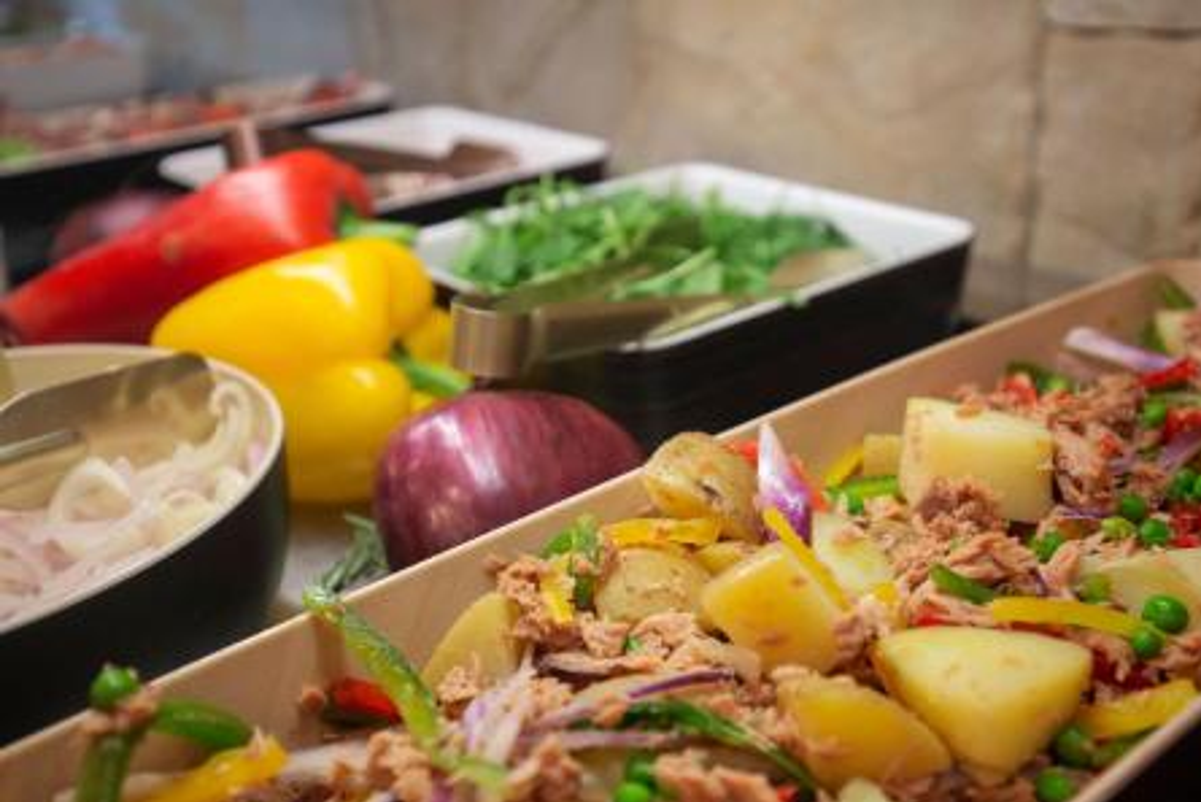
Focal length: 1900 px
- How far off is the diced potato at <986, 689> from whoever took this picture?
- About 50.1 centimetres.
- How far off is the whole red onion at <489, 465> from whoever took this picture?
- About 62.6 centimetres.
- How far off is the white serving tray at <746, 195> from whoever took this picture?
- About 86.4 centimetres.
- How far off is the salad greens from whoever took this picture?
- About 78.8 centimetres.
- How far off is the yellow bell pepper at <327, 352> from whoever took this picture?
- About 72.1 centimetres.
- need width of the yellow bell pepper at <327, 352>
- About 9.0 centimetres.
